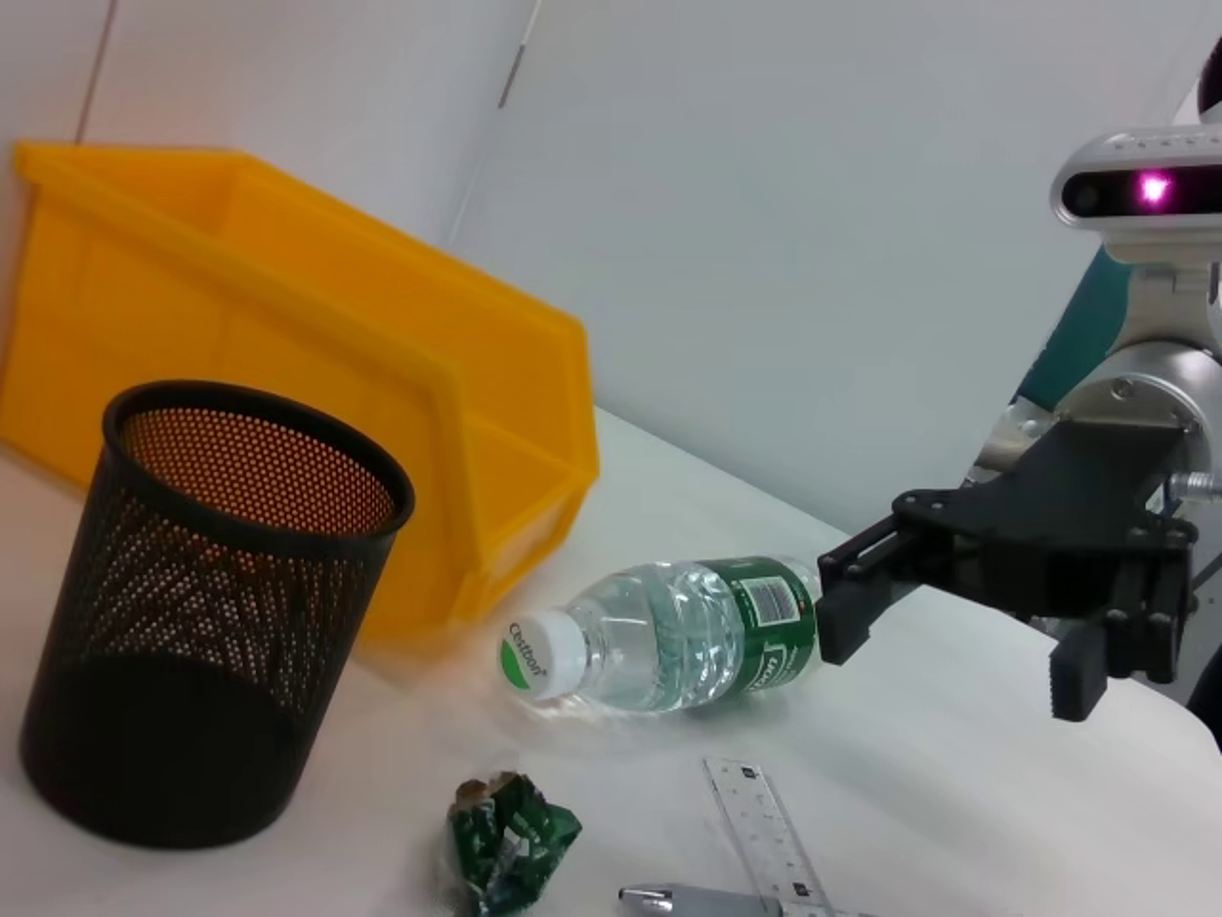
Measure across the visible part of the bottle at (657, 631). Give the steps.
Real size: about 6.0 cm
Edges: (653, 564), (663, 710)
Apparent size = sqrt((663 - 653)^2 + (710 - 564)^2) = 146 px
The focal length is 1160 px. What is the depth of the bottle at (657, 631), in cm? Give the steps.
Distance from the camera = focal length * real size / apparent size = 1160 * 6.0 / 146 = 47.7 cm
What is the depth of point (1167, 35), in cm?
69.5
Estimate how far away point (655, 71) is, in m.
0.778
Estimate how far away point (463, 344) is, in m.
0.521
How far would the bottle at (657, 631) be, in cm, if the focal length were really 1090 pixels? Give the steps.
Distance from the camera = focal length * real size / apparent size = 1090 * 6.0 / 146 = 44.8 cm
